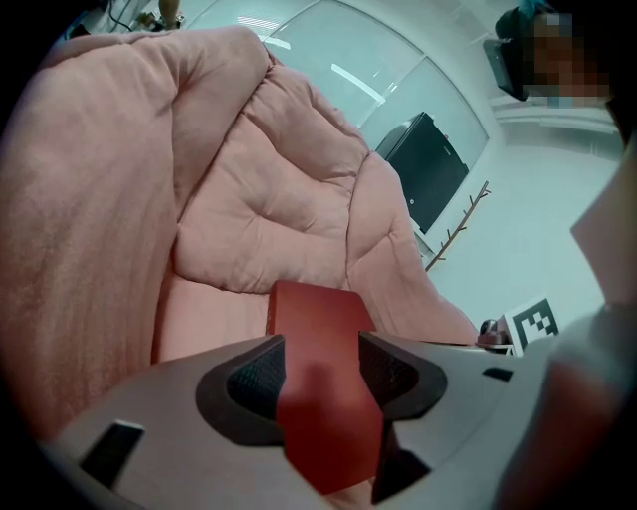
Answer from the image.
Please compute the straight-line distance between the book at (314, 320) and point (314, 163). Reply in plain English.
Somewhere around 0.33 m.
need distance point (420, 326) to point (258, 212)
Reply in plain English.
About 0.36 m apart.
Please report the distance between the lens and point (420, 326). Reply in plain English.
0.23 m, roughly.
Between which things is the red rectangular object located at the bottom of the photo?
Between the gripper's two jaws
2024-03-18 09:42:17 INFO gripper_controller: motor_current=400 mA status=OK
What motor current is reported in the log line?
400 mA
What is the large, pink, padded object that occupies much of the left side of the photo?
It is a cushioned armchair.
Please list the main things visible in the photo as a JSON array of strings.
["pink armchair", "red rectangular object", "gripper jaws", "black screen", "wooden coat rack", "black-and-white square marker", "person"]
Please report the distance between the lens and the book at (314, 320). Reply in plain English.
Approximately 0.21 m.
